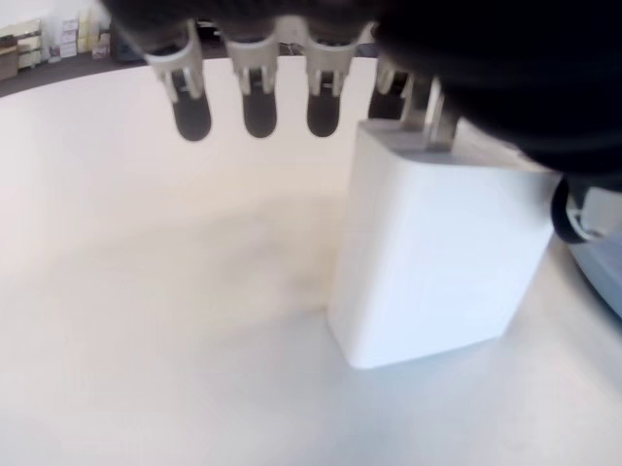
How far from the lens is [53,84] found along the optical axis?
1.269 ft

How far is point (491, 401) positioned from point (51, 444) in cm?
12.2

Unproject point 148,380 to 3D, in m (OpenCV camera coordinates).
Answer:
(-0.044, 0.039, 0.099)

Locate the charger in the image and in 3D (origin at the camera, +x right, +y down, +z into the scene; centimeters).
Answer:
[438,253], at (3.0, 0.4, 9.0)

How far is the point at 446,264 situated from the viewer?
92 millimetres

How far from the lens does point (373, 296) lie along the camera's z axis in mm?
95

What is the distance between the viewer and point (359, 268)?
3.86 inches

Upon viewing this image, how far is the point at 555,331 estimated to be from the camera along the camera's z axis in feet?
0.405

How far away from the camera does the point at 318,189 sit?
199mm

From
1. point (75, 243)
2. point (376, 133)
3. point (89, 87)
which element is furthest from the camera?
point (89, 87)

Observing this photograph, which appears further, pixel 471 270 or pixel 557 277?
pixel 557 277

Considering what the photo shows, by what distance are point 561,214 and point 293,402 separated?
0.082 m

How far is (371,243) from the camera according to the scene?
9.0 centimetres

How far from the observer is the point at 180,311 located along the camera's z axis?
12.3 cm

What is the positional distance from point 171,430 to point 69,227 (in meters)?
0.111

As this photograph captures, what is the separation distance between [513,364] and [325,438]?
0.214 ft

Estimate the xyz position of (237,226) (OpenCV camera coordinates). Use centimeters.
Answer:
(-2.9, -0.4, 16.4)

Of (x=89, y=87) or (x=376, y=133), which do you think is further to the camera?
(x=89, y=87)
